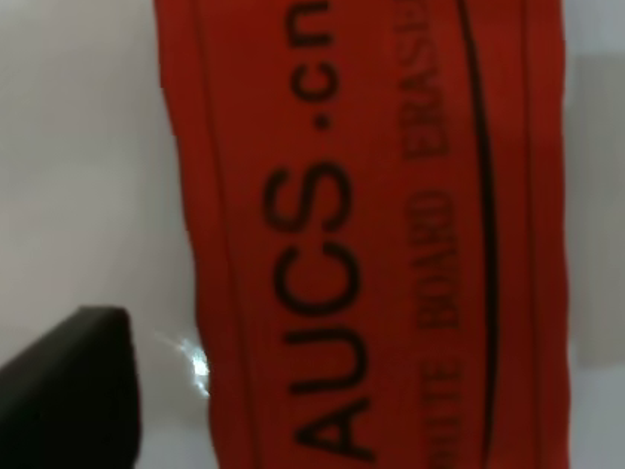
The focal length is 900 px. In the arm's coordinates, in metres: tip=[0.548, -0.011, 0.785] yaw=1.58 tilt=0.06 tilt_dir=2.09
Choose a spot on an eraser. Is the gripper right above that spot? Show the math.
Eraser: pixel (356, 173)
Going straight down, the gripper lands at: (438, 303)
Error right in the picture ≈ -0.012 m
Error up in the picture ≈ 0.019 m
Picture right, in the arm's axes = (cos(yaw), sin(yaw)) = (cos(1.58), sin(1.58)) = (-0.009, 1.000)
Picture up, in the arm's axes = (-sin(yaw), cos(yaw)) = (-1.000, -0.009)
Move = error right * picture right + error up * picture up = -0.012 * (-0.009, 1.000) + 0.019 * (-1.000, -0.009) = (-0.019, -0.012) m
Target = tip + move = (0.548, -0.011) + (-0.019, -0.012) = (0.529, -0.023) m
Distance to move = sqrt((-0.019)^2 + (-0.012)^2) = 0.022 m
Lined up (within 0.02 m)? 0.022 >= 0.02, so no
